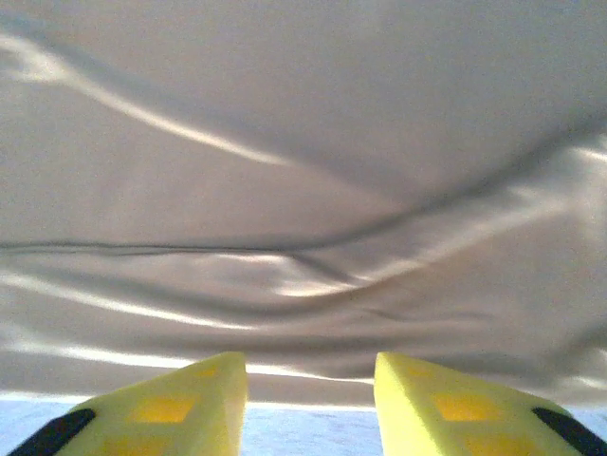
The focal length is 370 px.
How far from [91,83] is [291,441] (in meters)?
0.221

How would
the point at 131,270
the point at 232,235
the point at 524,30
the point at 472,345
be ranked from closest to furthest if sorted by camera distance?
the point at 524,30, the point at 472,345, the point at 232,235, the point at 131,270

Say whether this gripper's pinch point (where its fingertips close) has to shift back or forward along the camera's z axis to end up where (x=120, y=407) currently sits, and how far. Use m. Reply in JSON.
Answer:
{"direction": "back", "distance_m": 0.029}

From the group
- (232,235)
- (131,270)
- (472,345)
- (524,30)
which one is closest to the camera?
(524,30)

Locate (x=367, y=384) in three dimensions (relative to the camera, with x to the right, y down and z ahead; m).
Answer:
(0.031, 0.076, 0.185)

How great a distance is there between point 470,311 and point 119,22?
21.4 centimetres

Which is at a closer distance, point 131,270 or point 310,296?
point 310,296

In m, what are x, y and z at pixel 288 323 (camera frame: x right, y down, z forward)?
(-0.008, 0.047, 0.191)

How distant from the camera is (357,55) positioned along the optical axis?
15.2 centimetres

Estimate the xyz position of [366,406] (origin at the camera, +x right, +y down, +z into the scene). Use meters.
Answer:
(0.031, 0.089, 0.189)

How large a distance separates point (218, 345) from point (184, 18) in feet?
0.543

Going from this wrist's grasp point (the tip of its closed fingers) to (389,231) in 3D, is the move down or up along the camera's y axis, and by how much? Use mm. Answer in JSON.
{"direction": "up", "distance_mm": 35}

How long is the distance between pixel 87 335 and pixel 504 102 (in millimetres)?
262

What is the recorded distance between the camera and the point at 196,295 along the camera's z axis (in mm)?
203

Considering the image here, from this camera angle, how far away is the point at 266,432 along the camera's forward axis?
0.693 ft

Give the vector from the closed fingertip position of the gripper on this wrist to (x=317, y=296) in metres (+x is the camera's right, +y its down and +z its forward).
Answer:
(0.005, -0.003, 0.089)

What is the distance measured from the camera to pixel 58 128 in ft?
0.669

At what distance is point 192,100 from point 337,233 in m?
0.094

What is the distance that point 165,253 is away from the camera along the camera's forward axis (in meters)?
0.202

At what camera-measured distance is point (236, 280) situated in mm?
194

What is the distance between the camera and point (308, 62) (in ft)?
0.518

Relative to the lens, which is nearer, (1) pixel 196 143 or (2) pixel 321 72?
(2) pixel 321 72

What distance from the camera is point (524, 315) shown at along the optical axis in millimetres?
157

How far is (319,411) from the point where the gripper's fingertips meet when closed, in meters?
0.122

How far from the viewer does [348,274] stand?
6.89 inches

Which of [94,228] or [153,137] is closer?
[153,137]
